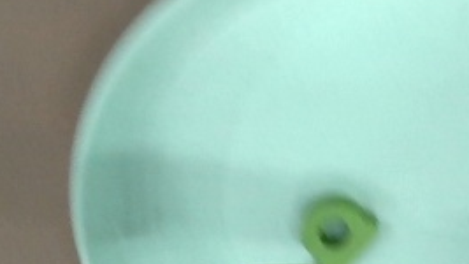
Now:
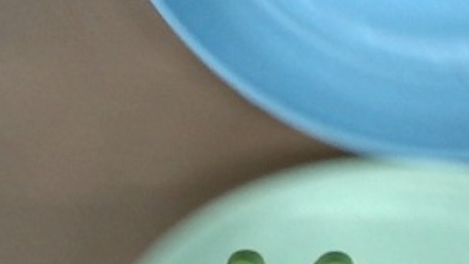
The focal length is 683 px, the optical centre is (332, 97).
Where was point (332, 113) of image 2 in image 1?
out of view
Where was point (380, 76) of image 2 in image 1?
out of view
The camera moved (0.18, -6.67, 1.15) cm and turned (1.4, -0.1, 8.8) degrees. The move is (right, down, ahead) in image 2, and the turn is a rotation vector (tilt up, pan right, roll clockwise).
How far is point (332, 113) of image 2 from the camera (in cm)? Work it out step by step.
Same point in image 1: out of view, so can't triangulate
Depth by eye ~ 19.2 cm
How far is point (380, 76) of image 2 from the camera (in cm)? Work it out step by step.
Same point in image 1: out of view, so can't triangulate
Depth by eye ~ 19.8 cm
